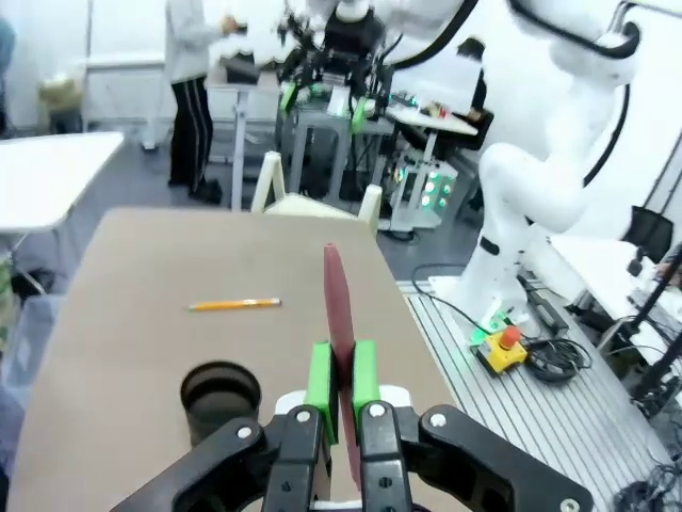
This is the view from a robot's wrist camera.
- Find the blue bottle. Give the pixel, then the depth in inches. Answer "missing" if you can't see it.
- missing
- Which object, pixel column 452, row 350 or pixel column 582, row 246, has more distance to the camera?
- pixel column 582, row 246
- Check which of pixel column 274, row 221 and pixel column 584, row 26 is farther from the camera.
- pixel column 274, row 221
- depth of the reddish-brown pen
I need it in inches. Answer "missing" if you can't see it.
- about 5.4 inches
